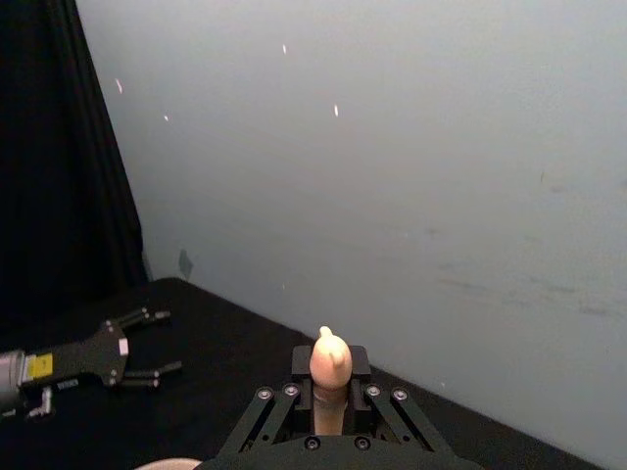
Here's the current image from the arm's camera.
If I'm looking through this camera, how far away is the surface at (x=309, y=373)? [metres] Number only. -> 0.143
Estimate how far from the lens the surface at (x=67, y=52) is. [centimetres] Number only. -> 85.9
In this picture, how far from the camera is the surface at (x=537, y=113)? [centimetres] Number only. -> 33.4
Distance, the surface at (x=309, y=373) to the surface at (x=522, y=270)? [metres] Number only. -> 0.319
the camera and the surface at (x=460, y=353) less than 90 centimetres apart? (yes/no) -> yes
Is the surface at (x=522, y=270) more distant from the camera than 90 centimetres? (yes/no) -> no
